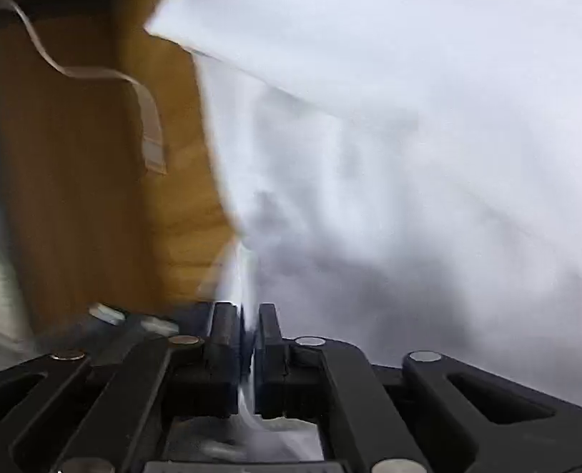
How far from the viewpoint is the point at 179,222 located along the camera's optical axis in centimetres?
40.0

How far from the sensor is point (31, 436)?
0.062 metres

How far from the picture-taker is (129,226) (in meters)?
0.455

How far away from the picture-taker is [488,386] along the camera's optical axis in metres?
0.078

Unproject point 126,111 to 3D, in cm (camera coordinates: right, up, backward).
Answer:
(-14.9, 11.3, -45.3)

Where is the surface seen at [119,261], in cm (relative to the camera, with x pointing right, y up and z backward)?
(-15.3, -2.4, -45.2)

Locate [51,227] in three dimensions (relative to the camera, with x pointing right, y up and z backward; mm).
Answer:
(-212, 5, -432)

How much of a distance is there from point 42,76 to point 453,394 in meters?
0.461

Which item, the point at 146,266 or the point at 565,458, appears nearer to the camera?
the point at 565,458

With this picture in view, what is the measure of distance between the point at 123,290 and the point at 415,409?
409 millimetres

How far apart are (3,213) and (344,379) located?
1.407 ft

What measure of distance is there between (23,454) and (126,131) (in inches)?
16.86

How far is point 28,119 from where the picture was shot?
0.423 meters

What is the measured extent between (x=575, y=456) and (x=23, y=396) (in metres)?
0.082

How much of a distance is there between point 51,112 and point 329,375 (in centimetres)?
43.1

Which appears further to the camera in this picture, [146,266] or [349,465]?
[146,266]

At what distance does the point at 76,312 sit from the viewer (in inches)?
17.20

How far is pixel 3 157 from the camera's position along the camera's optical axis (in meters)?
0.416

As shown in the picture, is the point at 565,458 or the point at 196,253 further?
the point at 196,253

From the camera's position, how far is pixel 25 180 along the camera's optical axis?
0.423m

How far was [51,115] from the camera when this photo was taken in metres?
0.430
